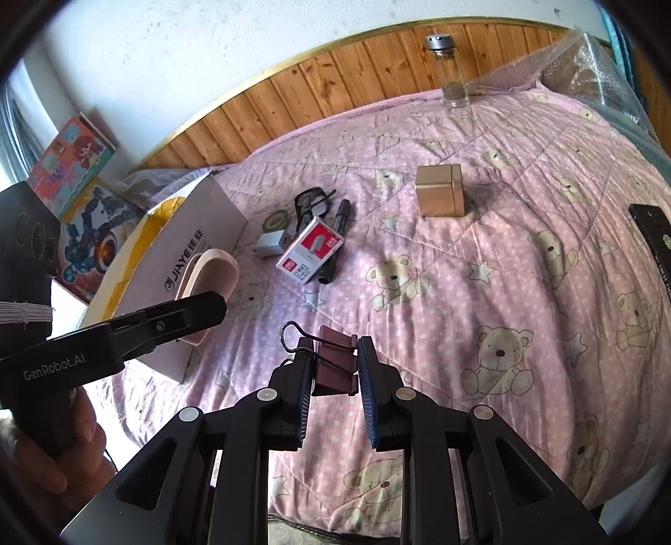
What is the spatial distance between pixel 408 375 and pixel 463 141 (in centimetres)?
38.0

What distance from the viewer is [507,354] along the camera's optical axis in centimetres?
15.8

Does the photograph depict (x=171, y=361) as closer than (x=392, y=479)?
No

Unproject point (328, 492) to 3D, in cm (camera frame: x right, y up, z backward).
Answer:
(-0.3, -16.2, -14.5)

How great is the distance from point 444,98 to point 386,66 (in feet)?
0.567

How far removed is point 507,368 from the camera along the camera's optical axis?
0.499ft

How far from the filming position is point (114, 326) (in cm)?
7.9

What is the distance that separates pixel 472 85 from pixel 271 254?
0.667 metres

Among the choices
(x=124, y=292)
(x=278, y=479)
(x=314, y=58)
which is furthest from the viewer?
(x=314, y=58)

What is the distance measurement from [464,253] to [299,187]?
322 mm

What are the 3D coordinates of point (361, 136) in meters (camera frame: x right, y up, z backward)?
(0.065, 0.311, -0.504)

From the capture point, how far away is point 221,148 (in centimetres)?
74.3

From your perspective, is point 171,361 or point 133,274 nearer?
point 133,274

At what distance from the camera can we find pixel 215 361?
273mm

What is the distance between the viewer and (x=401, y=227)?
28.5 cm

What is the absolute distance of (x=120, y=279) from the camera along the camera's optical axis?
38.2 centimetres

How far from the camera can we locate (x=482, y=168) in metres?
0.291
